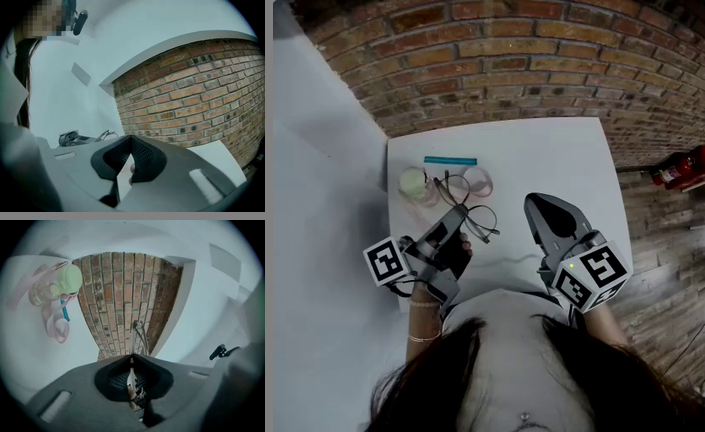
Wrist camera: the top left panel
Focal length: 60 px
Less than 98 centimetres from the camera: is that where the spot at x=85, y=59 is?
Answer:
yep
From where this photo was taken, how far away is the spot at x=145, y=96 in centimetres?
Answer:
45.1
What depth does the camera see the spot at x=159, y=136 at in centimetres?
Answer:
41.5
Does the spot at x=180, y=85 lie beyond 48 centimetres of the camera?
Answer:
nope
